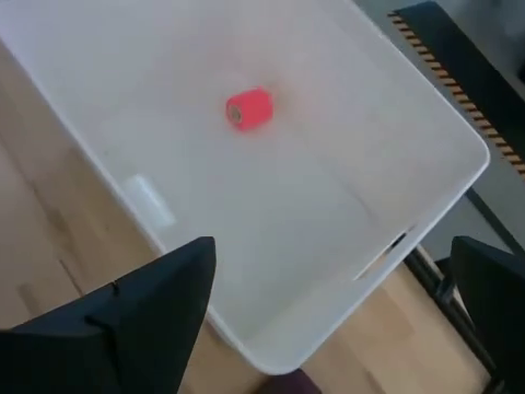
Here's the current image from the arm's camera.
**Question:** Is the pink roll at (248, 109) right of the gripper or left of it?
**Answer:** left

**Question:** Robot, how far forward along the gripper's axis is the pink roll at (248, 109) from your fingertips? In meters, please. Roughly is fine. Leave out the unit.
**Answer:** 0.41

